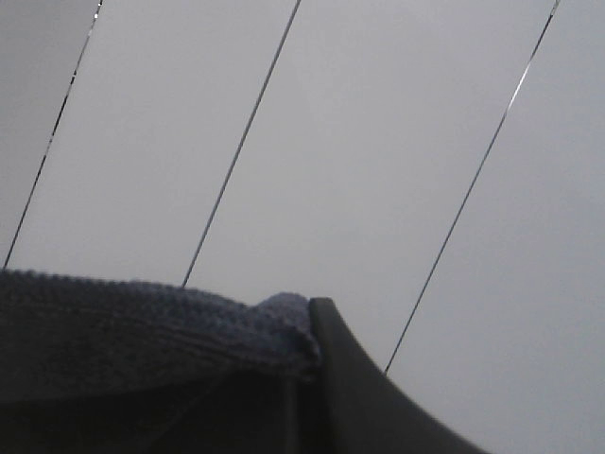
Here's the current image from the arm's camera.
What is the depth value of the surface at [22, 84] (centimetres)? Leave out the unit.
80.6
